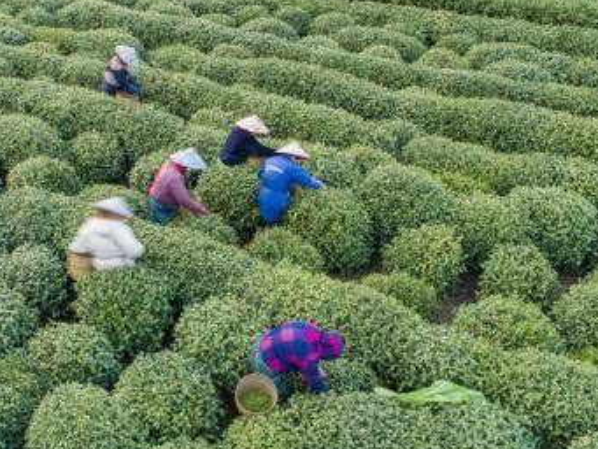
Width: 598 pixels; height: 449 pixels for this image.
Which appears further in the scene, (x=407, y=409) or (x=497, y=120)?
(x=497, y=120)

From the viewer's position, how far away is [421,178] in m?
9.86

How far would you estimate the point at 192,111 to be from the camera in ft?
40.1

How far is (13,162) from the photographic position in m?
10.6

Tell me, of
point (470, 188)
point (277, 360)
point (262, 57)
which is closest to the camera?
point (277, 360)

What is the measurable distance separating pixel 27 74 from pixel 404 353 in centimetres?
931

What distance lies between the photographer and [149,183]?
33.1 feet

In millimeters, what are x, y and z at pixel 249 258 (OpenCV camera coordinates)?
(-594, 410, 8575)

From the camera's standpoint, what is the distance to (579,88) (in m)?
12.8

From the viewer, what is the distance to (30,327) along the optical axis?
306 inches

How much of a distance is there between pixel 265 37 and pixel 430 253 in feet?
23.1

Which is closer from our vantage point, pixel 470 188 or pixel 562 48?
pixel 470 188

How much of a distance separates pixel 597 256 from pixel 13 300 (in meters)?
7.32

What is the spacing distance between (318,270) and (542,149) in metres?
4.68

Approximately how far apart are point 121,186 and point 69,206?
1189 millimetres

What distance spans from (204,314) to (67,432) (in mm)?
1942

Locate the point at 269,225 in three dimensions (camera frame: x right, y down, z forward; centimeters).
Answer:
(-40, 1, 957)

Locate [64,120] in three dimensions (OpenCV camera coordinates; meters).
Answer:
(-3.80, -1.69, 11.40)

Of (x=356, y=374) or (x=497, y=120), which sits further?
(x=497, y=120)

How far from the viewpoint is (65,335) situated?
24.2 feet

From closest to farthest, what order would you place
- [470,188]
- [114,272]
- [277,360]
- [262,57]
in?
1. [277,360]
2. [114,272]
3. [470,188]
4. [262,57]

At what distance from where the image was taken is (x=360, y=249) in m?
9.40

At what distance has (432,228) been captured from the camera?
9278 millimetres
